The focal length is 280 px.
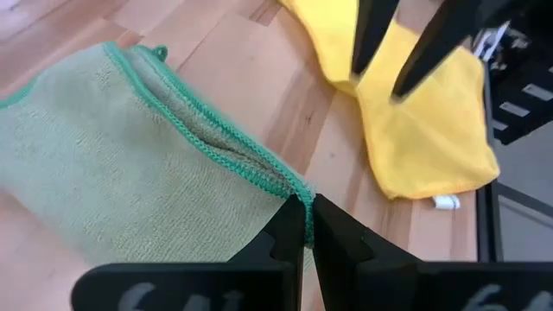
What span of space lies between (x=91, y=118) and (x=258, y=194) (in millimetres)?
119

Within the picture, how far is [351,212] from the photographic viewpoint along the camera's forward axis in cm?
20.5

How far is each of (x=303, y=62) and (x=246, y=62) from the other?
2.24 inches

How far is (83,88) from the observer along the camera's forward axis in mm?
182

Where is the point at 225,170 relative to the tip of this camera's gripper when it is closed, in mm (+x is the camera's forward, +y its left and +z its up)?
(60, 42, 12)

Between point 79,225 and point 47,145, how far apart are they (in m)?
0.06

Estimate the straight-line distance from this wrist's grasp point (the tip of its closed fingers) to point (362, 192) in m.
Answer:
0.12

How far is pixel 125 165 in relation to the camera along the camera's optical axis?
0.17 m

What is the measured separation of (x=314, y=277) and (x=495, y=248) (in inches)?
5.92

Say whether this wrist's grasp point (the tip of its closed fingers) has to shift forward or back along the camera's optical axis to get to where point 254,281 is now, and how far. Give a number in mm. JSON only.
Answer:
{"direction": "back", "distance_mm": 74}

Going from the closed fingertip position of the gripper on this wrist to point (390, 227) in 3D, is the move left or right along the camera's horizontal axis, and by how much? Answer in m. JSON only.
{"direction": "right", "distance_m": 0.073}

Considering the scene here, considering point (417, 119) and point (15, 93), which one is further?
point (417, 119)

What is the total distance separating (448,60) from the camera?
30.8 cm

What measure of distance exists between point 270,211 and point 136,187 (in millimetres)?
81

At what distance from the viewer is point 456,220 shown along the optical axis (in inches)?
8.72

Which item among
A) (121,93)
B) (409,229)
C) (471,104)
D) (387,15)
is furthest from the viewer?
(471,104)

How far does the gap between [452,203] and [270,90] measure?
179 millimetres

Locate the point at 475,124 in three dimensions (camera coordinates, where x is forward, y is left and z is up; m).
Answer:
(0.260, -0.184, 0.031)

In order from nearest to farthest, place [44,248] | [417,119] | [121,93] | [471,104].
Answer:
1. [44,248]
2. [121,93]
3. [417,119]
4. [471,104]

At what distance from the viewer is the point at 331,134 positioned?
237 millimetres

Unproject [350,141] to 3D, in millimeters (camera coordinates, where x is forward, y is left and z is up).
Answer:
(238, -61, 14)

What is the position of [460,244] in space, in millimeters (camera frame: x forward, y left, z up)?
(211, -139, -66)

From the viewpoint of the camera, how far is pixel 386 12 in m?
0.11

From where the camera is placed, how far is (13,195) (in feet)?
0.53

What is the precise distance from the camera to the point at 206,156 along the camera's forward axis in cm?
17.1

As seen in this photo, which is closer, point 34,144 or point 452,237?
point 34,144

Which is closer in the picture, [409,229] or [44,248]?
[44,248]
